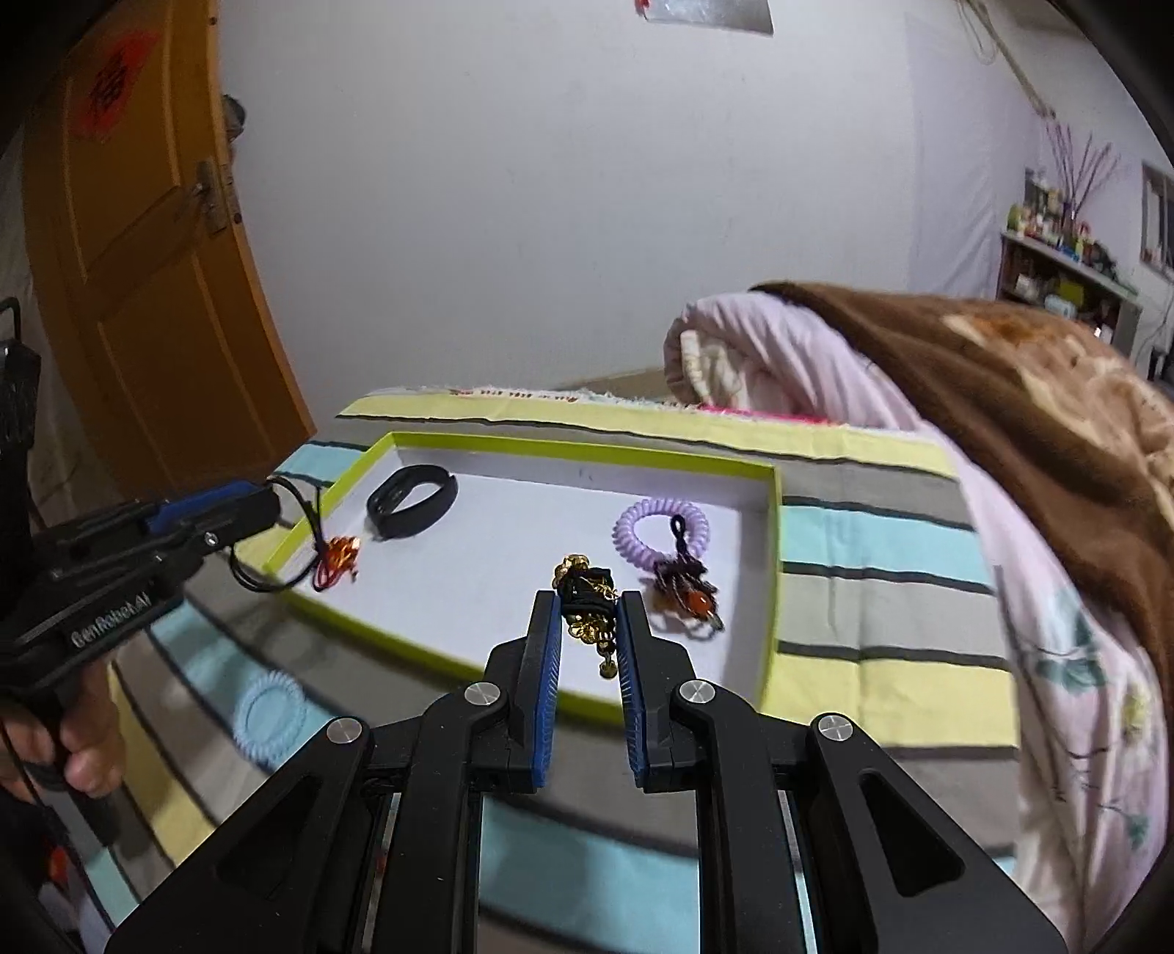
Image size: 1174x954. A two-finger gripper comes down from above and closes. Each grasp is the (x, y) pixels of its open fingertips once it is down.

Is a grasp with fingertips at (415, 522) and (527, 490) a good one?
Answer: No

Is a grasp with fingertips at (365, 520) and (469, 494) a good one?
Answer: Yes

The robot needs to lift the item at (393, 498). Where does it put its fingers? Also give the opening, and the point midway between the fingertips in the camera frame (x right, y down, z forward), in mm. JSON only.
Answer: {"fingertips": [[365, 517], [468, 492]], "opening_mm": 77, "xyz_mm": [-114, 8, 293]}

